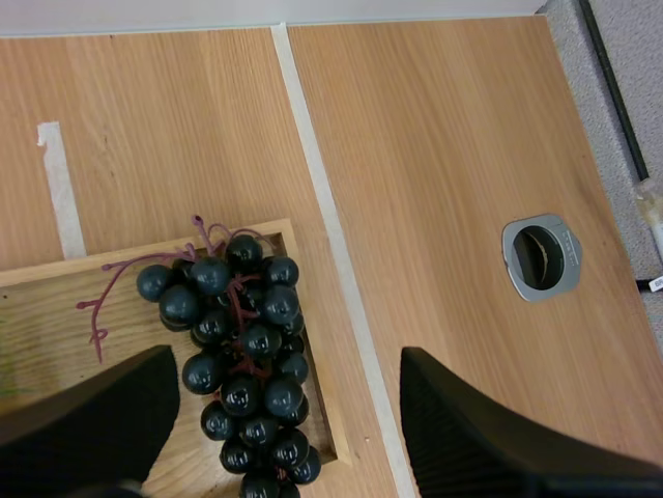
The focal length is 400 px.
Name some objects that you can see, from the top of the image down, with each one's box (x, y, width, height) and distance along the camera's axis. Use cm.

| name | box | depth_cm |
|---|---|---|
| black grape bunch | [77, 216, 244, 282] | 22.9 |
| wooden tray | [0, 220, 351, 278] | 22.4 |

